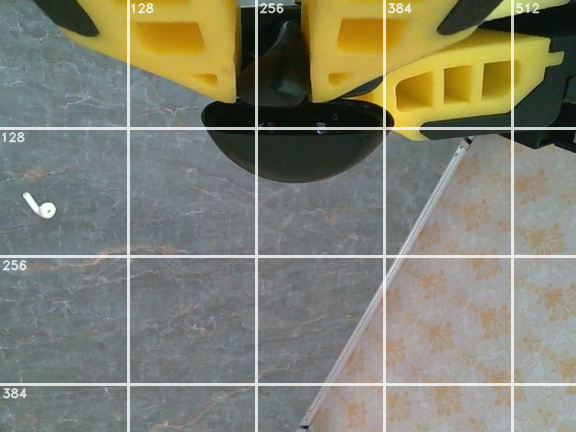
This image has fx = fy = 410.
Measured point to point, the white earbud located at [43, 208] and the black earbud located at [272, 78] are forty centimetres apart.
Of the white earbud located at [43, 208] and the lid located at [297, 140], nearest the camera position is the lid.
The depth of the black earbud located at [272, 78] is eight centimetres.
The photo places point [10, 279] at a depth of forty-one centimetres.
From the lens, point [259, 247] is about fifty-five centimetres away.
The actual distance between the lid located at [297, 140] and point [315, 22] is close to three centimetres.
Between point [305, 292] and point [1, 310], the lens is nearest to point [1, 310].
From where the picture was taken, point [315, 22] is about six centimetres away.
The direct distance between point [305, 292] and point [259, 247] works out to twelve centimetres.
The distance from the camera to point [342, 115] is ten centimetres.
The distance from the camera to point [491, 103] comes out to twelve centimetres.
